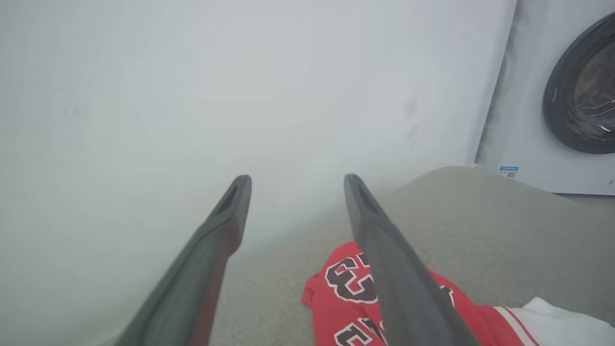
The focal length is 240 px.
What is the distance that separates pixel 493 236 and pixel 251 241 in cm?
45.0

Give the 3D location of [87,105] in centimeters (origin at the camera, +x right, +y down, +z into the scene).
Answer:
(-29.8, -8.2, 30.6)

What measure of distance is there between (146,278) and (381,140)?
0.589 metres

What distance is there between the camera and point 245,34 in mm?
367

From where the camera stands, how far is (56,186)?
1.049 ft

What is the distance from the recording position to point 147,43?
1.029 feet

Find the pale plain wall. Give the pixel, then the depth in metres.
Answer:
[144, 72], 0.324 metres

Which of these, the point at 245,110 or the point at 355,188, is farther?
the point at 245,110

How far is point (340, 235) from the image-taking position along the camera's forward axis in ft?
1.293

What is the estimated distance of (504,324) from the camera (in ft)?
0.747

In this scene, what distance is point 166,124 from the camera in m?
0.360

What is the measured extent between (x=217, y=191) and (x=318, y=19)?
1.191 feet

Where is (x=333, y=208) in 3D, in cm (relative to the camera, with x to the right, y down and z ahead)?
(7.0, 10.9, 59.9)

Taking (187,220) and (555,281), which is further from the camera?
(187,220)

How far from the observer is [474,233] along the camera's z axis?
14.48 inches

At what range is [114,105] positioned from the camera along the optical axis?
1.051 feet

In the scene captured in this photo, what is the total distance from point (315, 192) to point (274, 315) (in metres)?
0.307

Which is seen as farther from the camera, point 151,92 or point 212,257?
point 151,92
